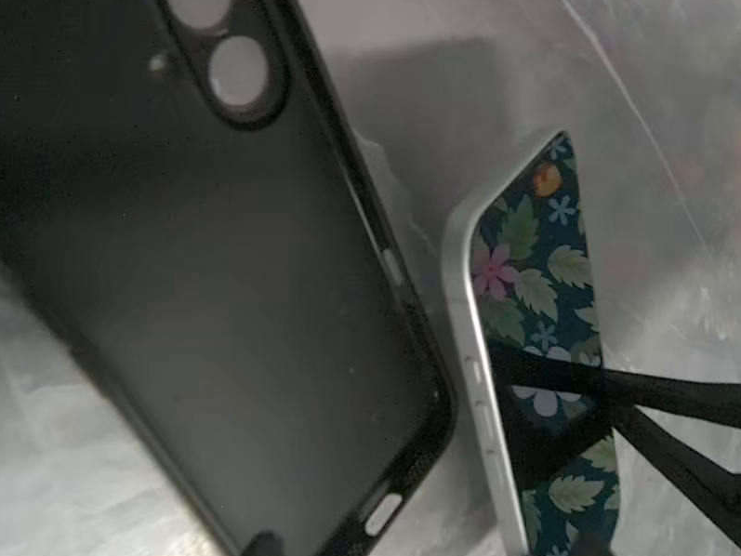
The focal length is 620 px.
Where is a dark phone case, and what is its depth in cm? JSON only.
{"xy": [191, 234], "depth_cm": 14.0}
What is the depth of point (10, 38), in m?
0.11
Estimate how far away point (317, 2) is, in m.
0.16
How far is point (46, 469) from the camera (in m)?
0.12
